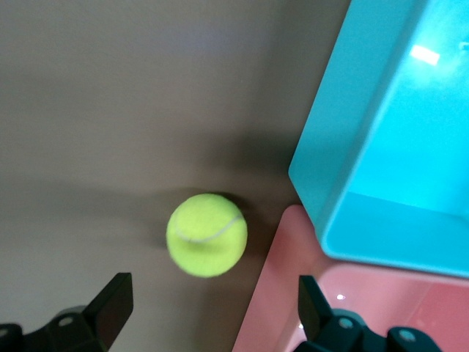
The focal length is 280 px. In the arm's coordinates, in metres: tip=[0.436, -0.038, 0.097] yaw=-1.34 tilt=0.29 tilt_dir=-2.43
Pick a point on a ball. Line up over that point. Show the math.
Ball: pixel (207, 235)
Spot straight below the gripper: (211, 230)
Gap right in the image ~ -0.004 m
Gap up in the image ~ -0.003 m
Image right, in the arm's axes = (cos(yaw), sin(yaw)) = (cos(-1.34), sin(-1.34)) = (0.229, -0.973)
Image up, in the arm's axes = (-sin(yaw), cos(yaw)) = (0.973, 0.229)
Move = gap right * image right + gap up * image up = -0.004 * (0.229, -0.973) + (-0.003) * (0.973, 0.229) = (-0.004, 0.003) m
Goal = tip + move = (0.436, -0.038) + (-0.004, 0.003) = (0.432, -0.035) m
Distance to move = sqrt((-0.004)**2 + 0.003**2) = 0.005 m
Lined up before moving (within 0.02 m)? 0.005 < 0.02, so yes
